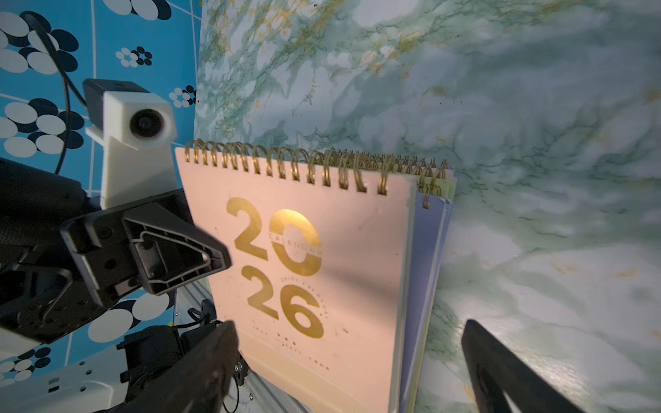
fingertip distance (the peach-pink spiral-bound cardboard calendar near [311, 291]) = 34 mm.
